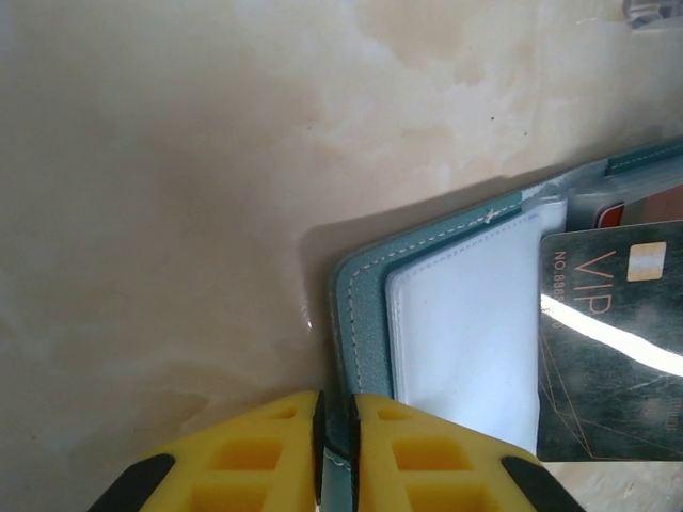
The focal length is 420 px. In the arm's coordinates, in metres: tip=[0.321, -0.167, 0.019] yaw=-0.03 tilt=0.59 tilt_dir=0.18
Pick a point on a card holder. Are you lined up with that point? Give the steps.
Card holder: pixel (362, 309)
Spot straight below the gripper: (323, 397)
Error right in the image ≈ 0.005 m
Error up in the image ≈ 0.024 m
Image right, in the arm's axes = (cos(yaw), sin(yaw)) = (cos(-0.03), sin(-0.03)) = (1.000, -0.030)
Image up, in the arm's axes = (-sin(yaw), cos(yaw)) = (0.030, 1.000)
Move = error right × image right + error up × image up = 0.005 × (1.000, -0.030) + 0.024 × (0.030, 1.000) = (0.006, 0.024) m
Goal = tip + move = (0.321, -0.167) + (0.006, 0.024) = (0.327, -0.143) m
Length of the move = √(0.006² + 0.024²) = 0.025 m
Lined up (within 0.02 m)? 0.025 ≥ 0.02, so no
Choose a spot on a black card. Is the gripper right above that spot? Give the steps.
Black card: pixel (608, 353)
Spot straight below the gripper: (323, 397)
Error right in the image ≈ 0.086 m
Error up in the image ≈ -0.005 m (measured in the arm's xy plane; from this camera angle, the point appears above the landing spot)
Image right, in the arm's axes = (cos(yaw), sin(yaw)) = (cos(-0.03), sin(-0.03)) = (1.000, -0.030)
Image up, in the arm's axes = (-sin(yaw), cos(yaw)) = (0.030, 1.000)
Move = error right × image right + error up × image up = 0.086 × (1.000, -0.030) + (-0.005) × (0.030, 1.000) = (0.086, -0.008) m
Goal = tip + move = (0.321, -0.167) + (0.086, -0.008) = (0.407, -0.175) m
Length of the move = √(0.086² + (-0.008)²) = 0.086 m
Lined up (within 0.02 m)? 0.086 ≥ 0.02, so no
